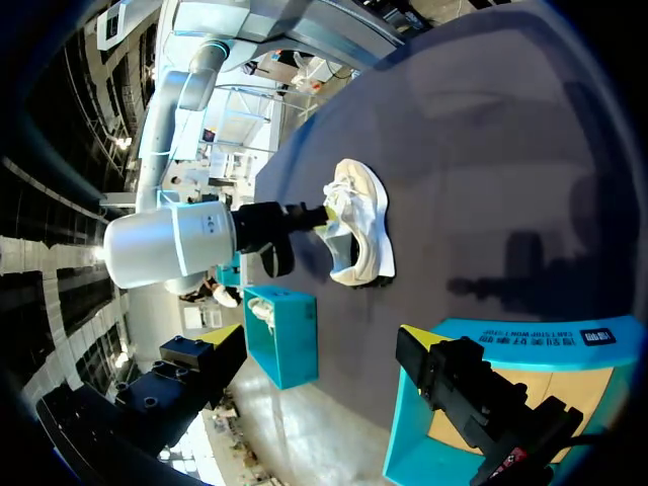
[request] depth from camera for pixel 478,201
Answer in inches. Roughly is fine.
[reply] Around 11 inches.
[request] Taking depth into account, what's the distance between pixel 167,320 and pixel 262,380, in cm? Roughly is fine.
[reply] Approximately 492 centimeters.
